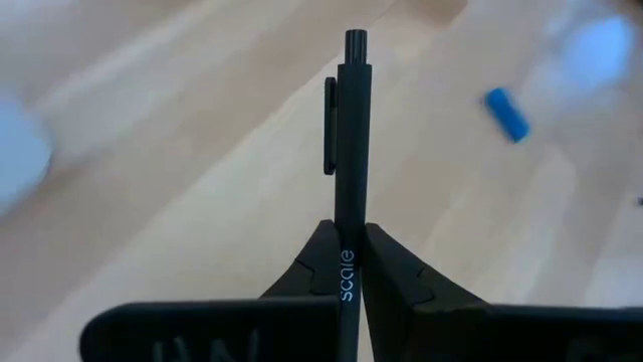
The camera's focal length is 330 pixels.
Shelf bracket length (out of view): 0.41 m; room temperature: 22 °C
<question>Is pixel <429, 280> more in the foreground than pixel <520, 59>? Answer yes or no.</question>
<answer>yes</answer>
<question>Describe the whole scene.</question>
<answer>A dark gripper holds a black pen upright in front of the camera, with white lettering on the pen's barrel. Behind it is a blurred, light wood-like surface with a small blue object at the upper right. A pale rounded shape is partly visible at the left edge.</answer>
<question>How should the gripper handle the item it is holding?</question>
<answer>Keep a gentle, steady grip around its barrel so it doesn't slip or tilt.</answer>
<question>I wonder if pixel <625, 53> is further away from the camera than pixel <414, 234>. Answer yes or no.</question>
<answer>yes</answer>
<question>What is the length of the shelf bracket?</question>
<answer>The shelf bracket is 0.41 m long.</answer>
<question>Checking: how far is the black pen at <346, 131> from my camera right now in centimeters? Just the number.</question>
<answer>9.7</answer>
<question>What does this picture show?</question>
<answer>It shows a black pen held upright between the dark fingers of a gripper, above a pale wood-like surface.</answer>
